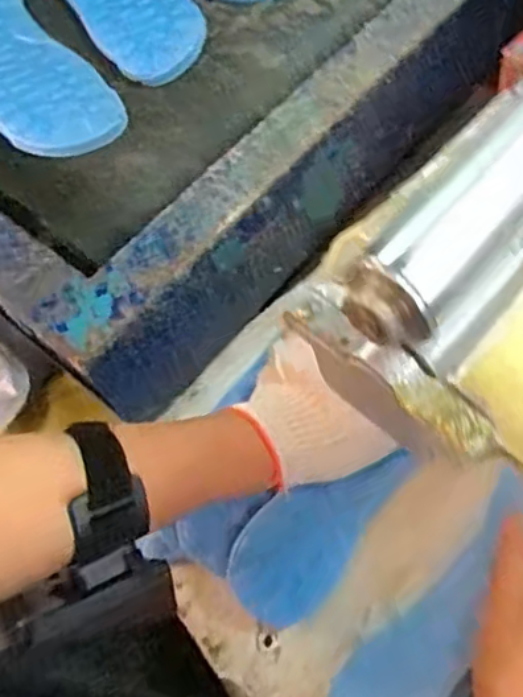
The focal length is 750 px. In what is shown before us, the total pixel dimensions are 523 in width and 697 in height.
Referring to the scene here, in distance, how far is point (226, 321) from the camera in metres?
0.530

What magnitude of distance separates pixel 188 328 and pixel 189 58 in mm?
204

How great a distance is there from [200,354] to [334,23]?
27.3 cm

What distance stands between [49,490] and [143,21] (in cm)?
36.7

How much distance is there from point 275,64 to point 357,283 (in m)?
0.325

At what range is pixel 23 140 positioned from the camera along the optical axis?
526 mm

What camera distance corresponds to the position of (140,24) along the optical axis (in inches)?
22.14

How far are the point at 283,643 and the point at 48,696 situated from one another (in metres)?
0.126

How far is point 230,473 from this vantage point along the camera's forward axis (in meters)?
0.423

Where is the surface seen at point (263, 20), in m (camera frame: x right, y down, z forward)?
(0.001, -0.257, 0.560)

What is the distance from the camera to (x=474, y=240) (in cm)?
26.1

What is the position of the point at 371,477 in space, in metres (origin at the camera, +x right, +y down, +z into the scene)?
(0.070, 0.075, 0.471)

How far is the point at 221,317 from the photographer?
1.705ft

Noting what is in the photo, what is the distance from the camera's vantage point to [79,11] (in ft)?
1.914

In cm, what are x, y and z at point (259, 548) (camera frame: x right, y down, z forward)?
(0.3, 11.1, 46.1)

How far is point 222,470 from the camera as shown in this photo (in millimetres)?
421

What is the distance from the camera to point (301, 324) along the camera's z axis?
0.314 meters
